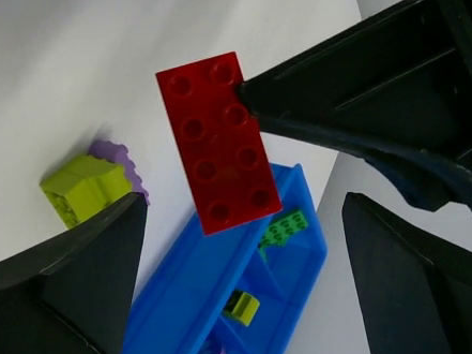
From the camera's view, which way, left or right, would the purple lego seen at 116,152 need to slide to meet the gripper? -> right
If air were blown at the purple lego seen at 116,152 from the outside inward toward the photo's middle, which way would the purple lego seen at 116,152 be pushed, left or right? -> right
